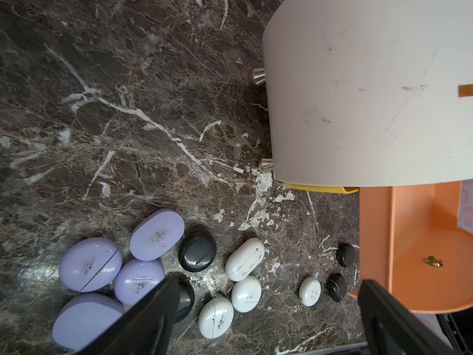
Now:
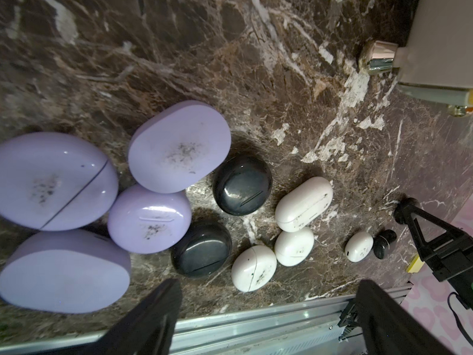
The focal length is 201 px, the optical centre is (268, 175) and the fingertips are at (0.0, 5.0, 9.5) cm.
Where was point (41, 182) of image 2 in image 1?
[87, 262]
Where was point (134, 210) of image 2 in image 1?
[130, 274]
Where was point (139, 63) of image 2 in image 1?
[137, 197]
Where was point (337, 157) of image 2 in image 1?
[265, 222]
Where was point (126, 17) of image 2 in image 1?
[132, 180]
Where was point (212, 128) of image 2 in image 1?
[172, 221]
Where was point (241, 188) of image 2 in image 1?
[195, 252]
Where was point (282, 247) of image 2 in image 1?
[235, 296]
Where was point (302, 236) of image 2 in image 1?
[249, 283]
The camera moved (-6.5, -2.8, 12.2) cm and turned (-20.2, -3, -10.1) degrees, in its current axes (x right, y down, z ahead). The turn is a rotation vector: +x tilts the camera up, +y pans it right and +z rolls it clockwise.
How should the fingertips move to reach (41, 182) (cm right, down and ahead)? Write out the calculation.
Same point in image 1: (87, 262)
Lens distortion: small
With the camera's turn undone = (87, 262) rotated by (20.2, 3, 10.1) degrees = (109, 156)
Parallax in x = 109 - 41 = 68 px
Pixels from centre = 109 - 268 = -159 px
Depth = (focal length * move right - pixels from centre * move ahead) / parallax = (201 * (-6.5) - (-159) * 12.2) / 68 = (-1306.5 - (-1939.8)) / 68 = 633.3 / 68 = 9.3 cm
Right of the camera = (x - centre x) * depth / focal length = (41 - 268) * 9.3 / 201 = -10.5 cm
Down from the camera = (y - centre y) * depth / focal length = (182 - 175) * 9.3 / 201 = 0.3 cm
From the fingertips = (right, down, depth) - fingertips = (-10.5, 0.3, 9.3) - (0.0, 5.0, 9.5) = (-10.5, -4.7, -0.2) cm
If I closed now, would that point be between the fingertips? no
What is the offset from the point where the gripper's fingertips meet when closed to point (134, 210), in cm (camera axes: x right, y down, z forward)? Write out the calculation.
Same point in image 1: (130, 274)
Lens distortion: small, but non-square pixels can throw off triangulation
Estimated depth ~ 12.0 cm
Right of the camera ~ -8.0 cm
Down from the camera ~ 1.9 cm
From the fingertips = (right, down, depth) - fingertips = (-8.0, 1.9, 12.0) - (0.0, 5.0, 9.5) = (-8.0, -3.1, 2.5) cm
If I closed now, would that point be between the fingertips? no
